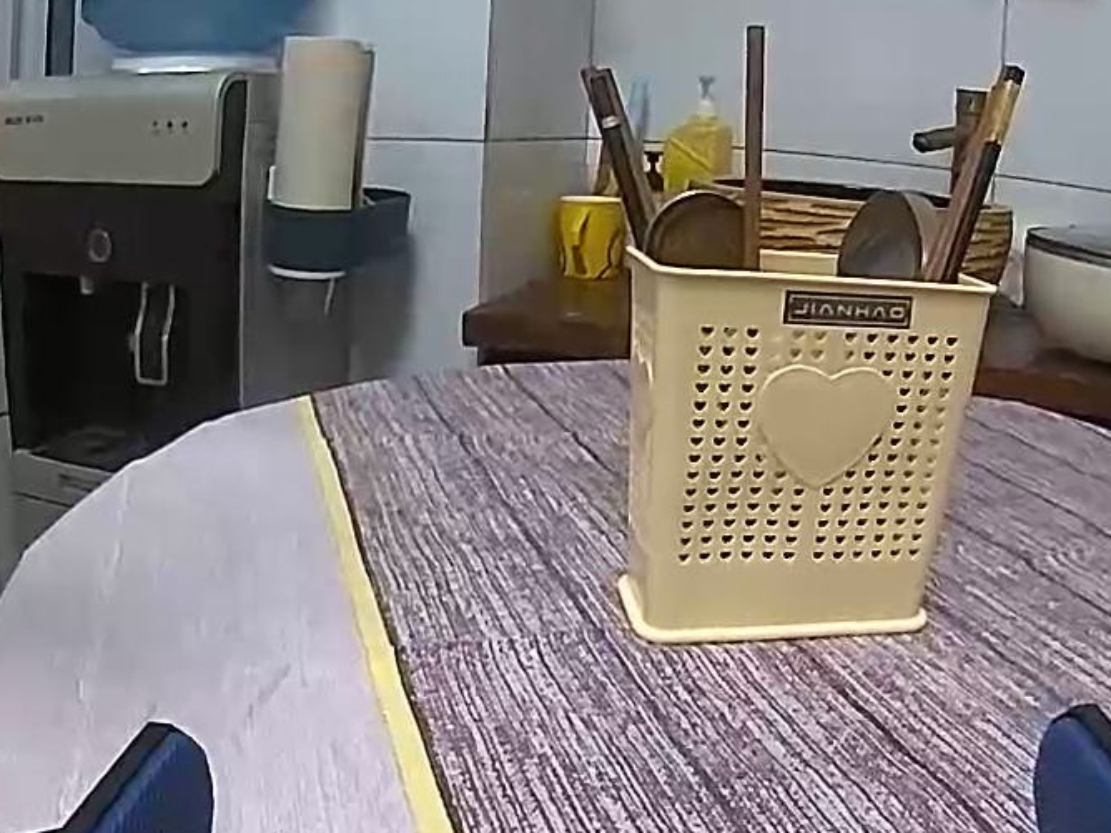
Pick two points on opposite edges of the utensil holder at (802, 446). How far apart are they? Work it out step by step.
True size ≈ 13.5 cm
Opposite edges: (631, 444), (955, 453)
Size in pixels = √((955 − 631)² + (453 − 444)²) = 324 px
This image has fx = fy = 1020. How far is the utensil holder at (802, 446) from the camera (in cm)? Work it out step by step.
Distance = focal length × true size / size in pixels = 1020 × 13.5 / 324 = 42.5 cm
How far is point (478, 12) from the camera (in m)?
1.053
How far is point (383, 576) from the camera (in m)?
0.452
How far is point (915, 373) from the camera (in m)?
0.394
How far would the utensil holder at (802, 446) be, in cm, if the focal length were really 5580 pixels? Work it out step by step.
Distance = focal length × true size / size in pixels = 5580 × 13.5 / 324 = 232.5 cm
